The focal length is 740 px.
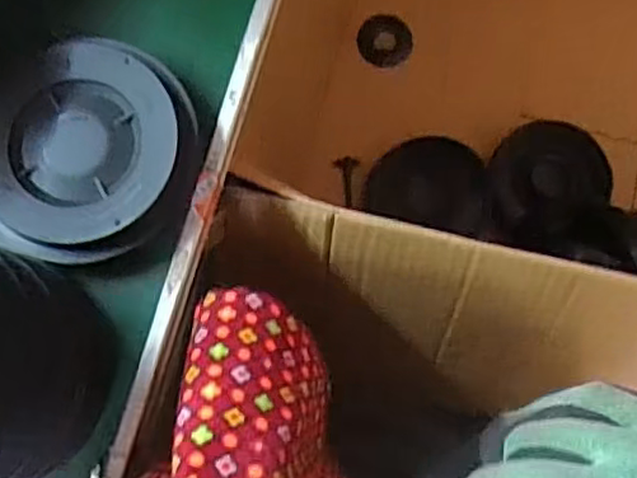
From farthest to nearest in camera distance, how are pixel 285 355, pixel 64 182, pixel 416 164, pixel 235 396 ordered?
pixel 416 164 > pixel 64 182 > pixel 285 355 > pixel 235 396

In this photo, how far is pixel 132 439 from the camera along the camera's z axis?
1.263ft

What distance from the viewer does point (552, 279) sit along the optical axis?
0.43 m

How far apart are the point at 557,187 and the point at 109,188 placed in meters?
0.51

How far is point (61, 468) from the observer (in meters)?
0.38

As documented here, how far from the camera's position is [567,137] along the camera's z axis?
76.3 centimetres

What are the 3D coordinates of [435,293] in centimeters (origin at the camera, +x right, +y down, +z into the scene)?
(7.3, 3.4, 46.0)

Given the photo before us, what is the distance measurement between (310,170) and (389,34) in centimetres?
19.4

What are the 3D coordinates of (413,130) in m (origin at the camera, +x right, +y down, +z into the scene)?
(0.109, -0.124, 0.840)

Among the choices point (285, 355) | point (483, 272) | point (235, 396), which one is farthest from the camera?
point (483, 272)

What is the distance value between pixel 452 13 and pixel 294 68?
0.20 metres

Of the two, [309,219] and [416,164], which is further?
[416,164]

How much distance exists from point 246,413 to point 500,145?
0.54 metres

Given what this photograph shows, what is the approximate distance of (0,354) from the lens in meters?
0.37

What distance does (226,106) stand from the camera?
41.7cm

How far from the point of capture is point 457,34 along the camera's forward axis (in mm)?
852

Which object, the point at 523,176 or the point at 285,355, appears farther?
the point at 523,176

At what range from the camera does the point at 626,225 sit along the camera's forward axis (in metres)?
0.65

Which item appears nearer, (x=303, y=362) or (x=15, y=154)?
(x=303, y=362)

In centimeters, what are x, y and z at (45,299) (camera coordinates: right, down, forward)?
(-13.9, 3.1, 38.2)

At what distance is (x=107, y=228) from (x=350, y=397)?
0.35m

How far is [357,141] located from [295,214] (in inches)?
15.68

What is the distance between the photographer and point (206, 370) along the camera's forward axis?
1.057 ft
